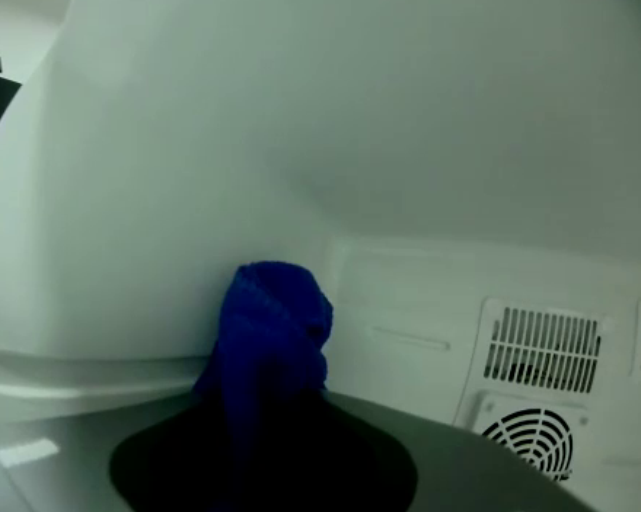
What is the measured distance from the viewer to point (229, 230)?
0.310ft

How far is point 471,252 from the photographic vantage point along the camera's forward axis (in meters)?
0.147

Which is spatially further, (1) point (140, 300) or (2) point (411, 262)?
(2) point (411, 262)

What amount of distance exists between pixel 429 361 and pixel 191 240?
16.1cm

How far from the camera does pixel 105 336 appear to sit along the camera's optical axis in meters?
0.047

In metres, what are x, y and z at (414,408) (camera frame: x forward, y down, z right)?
(0.132, 0.101, 0.070)

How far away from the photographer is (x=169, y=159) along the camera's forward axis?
0.064 m

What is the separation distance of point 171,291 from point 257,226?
0.181 feet

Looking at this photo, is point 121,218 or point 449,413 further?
point 449,413

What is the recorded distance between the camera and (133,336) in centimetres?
5.6

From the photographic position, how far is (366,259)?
0.177 metres

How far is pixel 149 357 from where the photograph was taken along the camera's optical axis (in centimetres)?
6.1

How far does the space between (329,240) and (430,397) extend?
0.137 m

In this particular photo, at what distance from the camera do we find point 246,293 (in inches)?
3.35

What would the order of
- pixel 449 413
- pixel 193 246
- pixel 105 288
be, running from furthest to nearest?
pixel 449 413
pixel 193 246
pixel 105 288

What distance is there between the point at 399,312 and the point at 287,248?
0.092 metres

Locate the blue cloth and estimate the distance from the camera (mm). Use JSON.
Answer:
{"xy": [273, 326], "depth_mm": 82}

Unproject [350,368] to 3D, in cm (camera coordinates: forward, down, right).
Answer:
(15.7, 8.4, 2.5)
